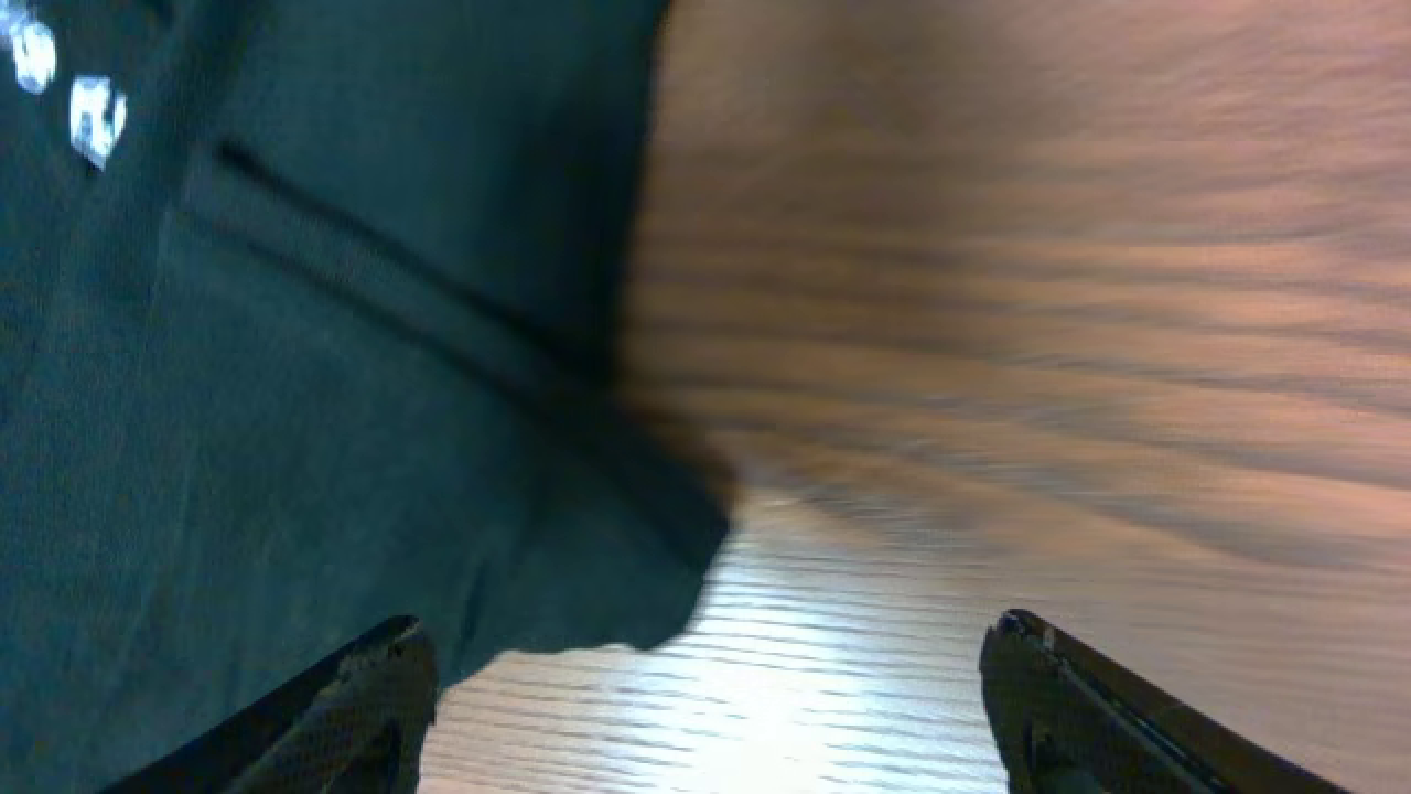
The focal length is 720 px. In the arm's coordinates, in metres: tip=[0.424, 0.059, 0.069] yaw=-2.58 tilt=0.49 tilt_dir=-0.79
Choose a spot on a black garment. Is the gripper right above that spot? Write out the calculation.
Black garment: at (320, 451)
Going straight down, the gripper lands at: (744, 550)
Offset right in the picture: about -0.104 m
Offset up in the picture: about 0.022 m
Picture right, in the arm's axes = (cos(yaw), sin(yaw)) = (cos(-2.58), sin(-2.58)) = (-0.846, -0.533)
Picture up, in the arm's axes = (-sin(yaw), cos(yaw)) = (0.533, -0.846)
Move = offset right * picture right + offset up * picture up = -0.104 * (-0.846, -0.533) + 0.022 * (0.533, -0.846) = (0.100, 0.037) m
Goal = tip + move = (0.424, 0.059) + (0.100, 0.037) = (0.524, 0.096) m
Length of the move = sqrt(0.100^2 + 0.037^2) = 0.107 m
Lined up (within 0.02 m)? 0.107 >= 0.02, so no
